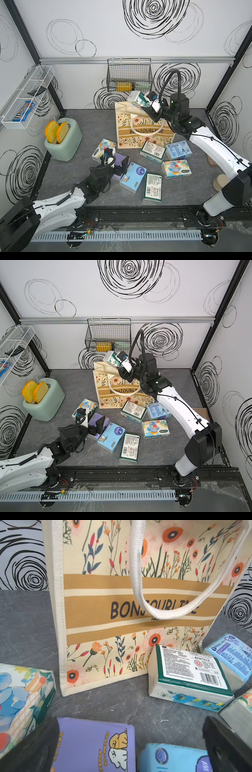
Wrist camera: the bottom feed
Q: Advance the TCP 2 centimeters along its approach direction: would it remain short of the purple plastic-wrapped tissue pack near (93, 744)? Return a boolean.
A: true
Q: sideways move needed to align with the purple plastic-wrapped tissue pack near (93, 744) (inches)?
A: The arm's lateral step to align the jaws with the purple plastic-wrapped tissue pack near (93, 744) is 1.7 inches to the left.
